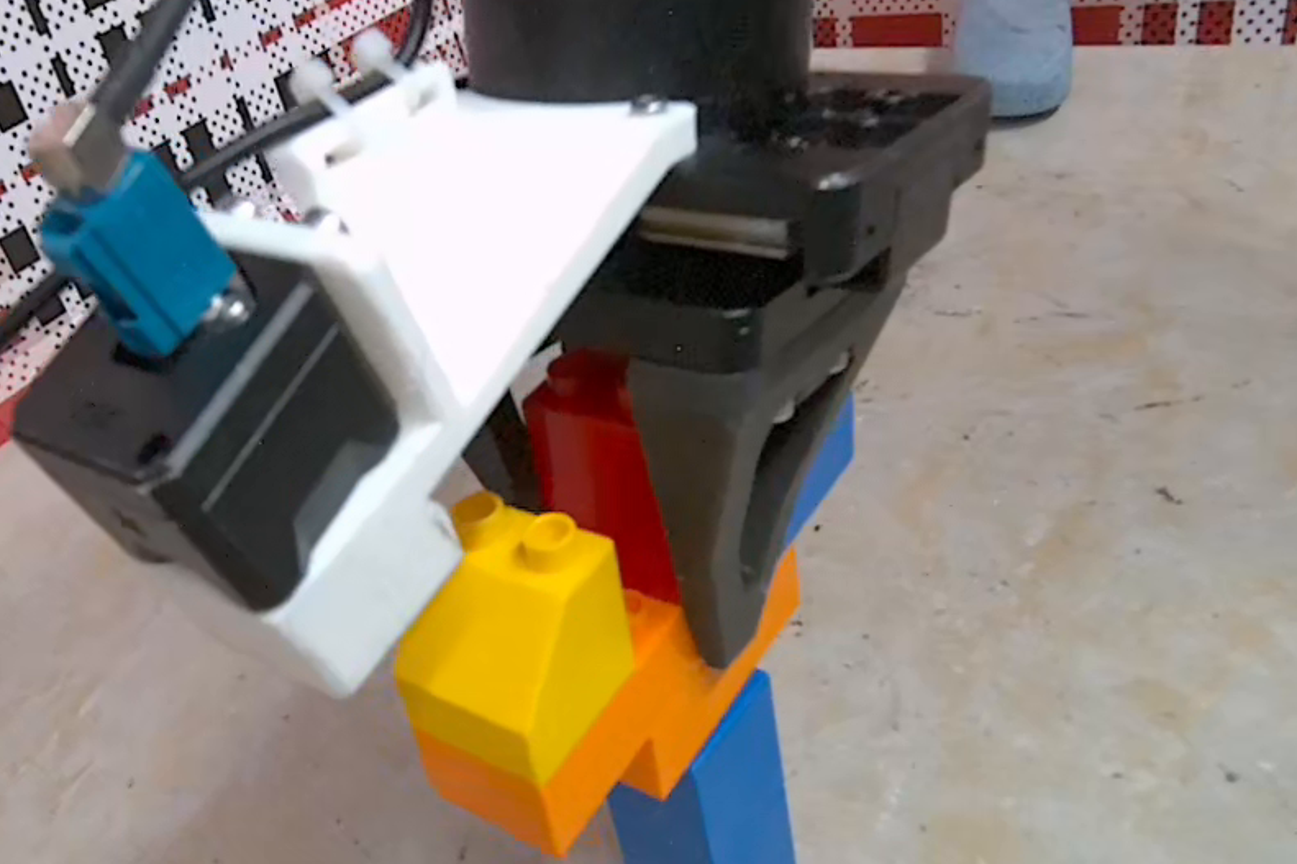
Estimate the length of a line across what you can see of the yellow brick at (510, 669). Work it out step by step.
True span ~ 4.2 cm
Edges: (475, 756), (571, 519)
Apparent span = sqrt((571 - 475)**2 + (756 - 519)**2) = 256 px
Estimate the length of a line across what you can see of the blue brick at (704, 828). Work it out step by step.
True span ~ 4.3 cm
Edges: (619, 840), (790, 816)
Apparent span = sqrt((790 - 619)**2 + (840 - 816)**2) = 173 px
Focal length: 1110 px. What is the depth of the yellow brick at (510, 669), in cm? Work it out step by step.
Depth = focal length * true span / apparent span = 1110 * 4.2 / 256 = 18.2 cm
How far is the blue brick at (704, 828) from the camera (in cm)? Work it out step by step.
Depth = focal length * true span / apparent span = 1110 * 4.3 / 173 = 27.6 cm
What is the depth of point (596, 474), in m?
0.209
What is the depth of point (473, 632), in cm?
18.7
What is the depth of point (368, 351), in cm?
13.1
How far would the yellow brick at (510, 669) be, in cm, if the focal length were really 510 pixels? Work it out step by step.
Depth = focal length * true span / apparent span = 510 * 4.2 / 256 = 8.4 cm
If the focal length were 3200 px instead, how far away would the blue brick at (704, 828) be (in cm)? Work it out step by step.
Depth = focal length * true span / apparent span = 3200 * 4.3 / 173 = 79.5 cm
